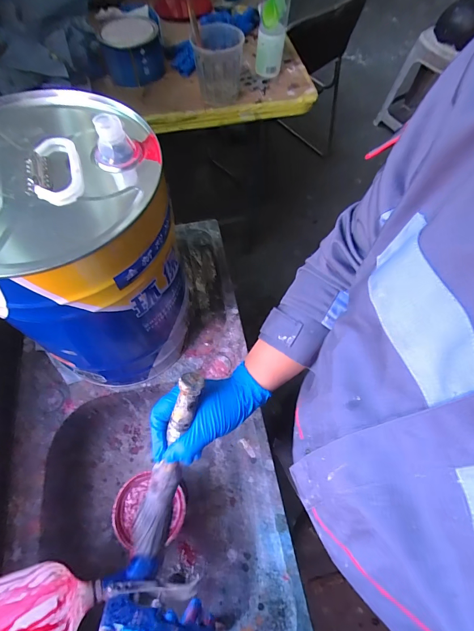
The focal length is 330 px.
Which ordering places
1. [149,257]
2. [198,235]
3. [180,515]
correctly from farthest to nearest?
[198,235] > [180,515] > [149,257]

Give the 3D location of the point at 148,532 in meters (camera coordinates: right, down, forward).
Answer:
(-0.107, 0.262, 0.396)

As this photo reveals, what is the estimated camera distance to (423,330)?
21.2cm

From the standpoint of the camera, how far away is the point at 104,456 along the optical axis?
0.62 metres

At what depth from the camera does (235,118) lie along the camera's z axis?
0.73m

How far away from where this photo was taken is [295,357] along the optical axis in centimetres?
36.9

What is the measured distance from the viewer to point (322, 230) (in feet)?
5.41

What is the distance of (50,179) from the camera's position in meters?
0.33

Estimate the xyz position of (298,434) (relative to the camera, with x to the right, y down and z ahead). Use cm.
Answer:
(6.0, 11.6, 32.2)

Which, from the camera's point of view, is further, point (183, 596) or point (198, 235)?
point (198, 235)

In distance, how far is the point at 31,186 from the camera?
0.32 meters

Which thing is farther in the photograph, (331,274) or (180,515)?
(180,515)

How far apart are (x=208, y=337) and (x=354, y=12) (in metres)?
1.30

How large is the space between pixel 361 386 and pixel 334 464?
0.211 feet

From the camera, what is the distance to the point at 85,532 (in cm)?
56.4

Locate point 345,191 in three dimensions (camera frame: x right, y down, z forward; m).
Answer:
(0.563, -0.642, 1.704)

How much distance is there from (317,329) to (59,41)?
2.871 ft

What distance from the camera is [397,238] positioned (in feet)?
0.82

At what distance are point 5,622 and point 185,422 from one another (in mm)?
228

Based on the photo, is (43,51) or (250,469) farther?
(43,51)

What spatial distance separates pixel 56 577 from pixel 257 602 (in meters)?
0.27

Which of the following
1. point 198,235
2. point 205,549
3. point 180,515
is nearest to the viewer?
point 180,515

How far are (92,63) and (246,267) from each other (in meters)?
0.94
